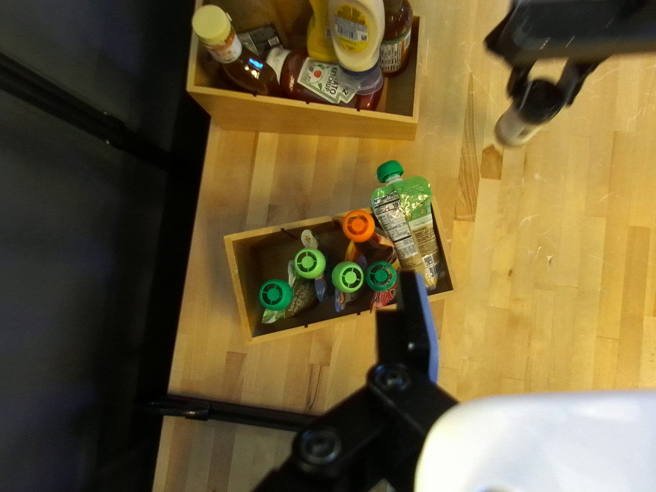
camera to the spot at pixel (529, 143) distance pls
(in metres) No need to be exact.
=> Estimated at 0.63 metres.
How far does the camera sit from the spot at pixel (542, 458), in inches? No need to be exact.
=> Looks like 3 inches.
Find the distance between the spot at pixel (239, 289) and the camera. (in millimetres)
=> It's about 580 millimetres away.
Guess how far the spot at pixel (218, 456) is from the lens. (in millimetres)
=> The depth is 636 millimetres.
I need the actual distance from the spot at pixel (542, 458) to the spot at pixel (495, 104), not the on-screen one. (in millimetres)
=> Roughly 651 millimetres.
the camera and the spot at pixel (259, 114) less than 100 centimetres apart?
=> Yep
